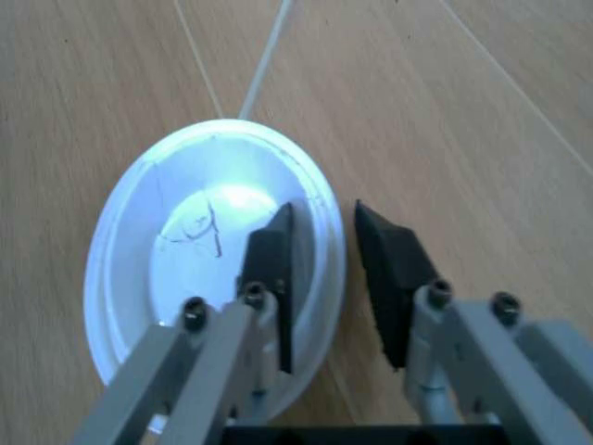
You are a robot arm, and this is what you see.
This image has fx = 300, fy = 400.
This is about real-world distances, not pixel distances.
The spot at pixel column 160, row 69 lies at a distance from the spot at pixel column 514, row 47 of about 21 centimeters.
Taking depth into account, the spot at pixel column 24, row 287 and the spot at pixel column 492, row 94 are 24 centimeters apart.
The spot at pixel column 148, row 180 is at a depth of 14 centimeters.
